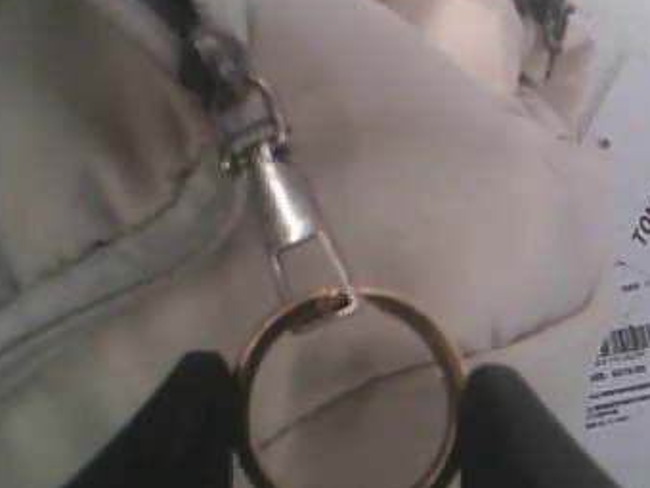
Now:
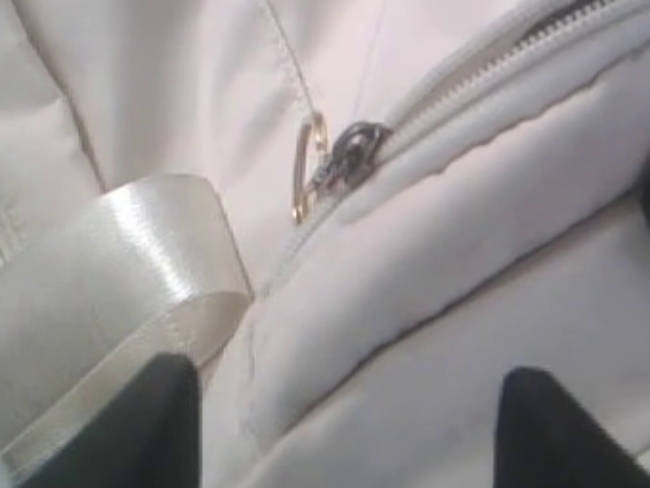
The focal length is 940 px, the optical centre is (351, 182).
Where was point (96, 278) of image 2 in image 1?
out of view
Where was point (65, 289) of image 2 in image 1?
out of view
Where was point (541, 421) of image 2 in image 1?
on the gripper
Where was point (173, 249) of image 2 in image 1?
out of view
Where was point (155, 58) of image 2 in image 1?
out of view
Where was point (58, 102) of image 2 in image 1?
out of view
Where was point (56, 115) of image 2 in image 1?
out of view
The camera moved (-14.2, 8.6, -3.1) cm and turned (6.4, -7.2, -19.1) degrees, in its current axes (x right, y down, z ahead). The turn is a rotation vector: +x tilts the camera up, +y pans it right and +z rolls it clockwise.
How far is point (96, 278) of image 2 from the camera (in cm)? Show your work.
Same point in image 1: out of view, so can't triangulate
Estimated depth ≈ 23.6 cm
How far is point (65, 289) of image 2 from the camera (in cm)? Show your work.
Same point in image 1: out of view, so can't triangulate
Estimated depth ≈ 24.0 cm
